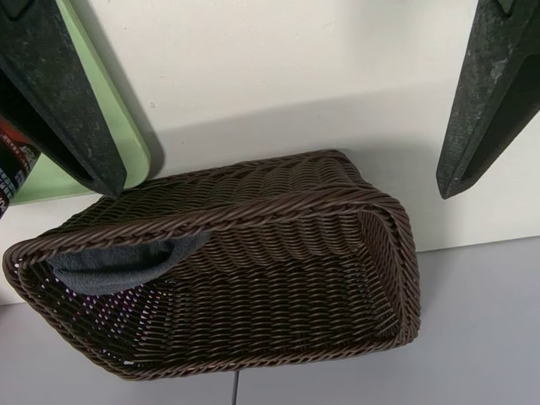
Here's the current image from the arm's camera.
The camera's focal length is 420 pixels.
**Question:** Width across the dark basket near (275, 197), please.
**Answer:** 7.6 in.

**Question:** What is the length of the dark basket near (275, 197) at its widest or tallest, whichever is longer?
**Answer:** 11.7 in.

